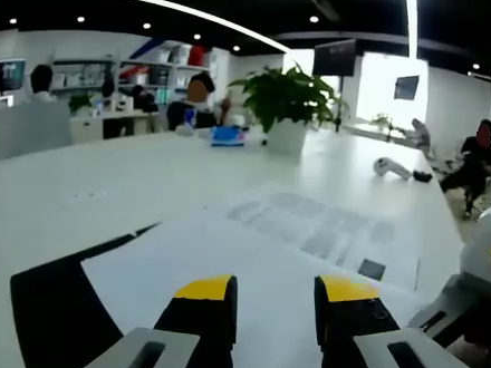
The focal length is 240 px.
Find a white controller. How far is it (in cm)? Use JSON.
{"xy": [384, 165], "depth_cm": 68.9}
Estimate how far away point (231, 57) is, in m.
6.047
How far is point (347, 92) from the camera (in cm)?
490.0
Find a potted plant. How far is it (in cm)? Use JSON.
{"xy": [291, 100], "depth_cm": 72.8}
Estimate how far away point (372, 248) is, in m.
0.271
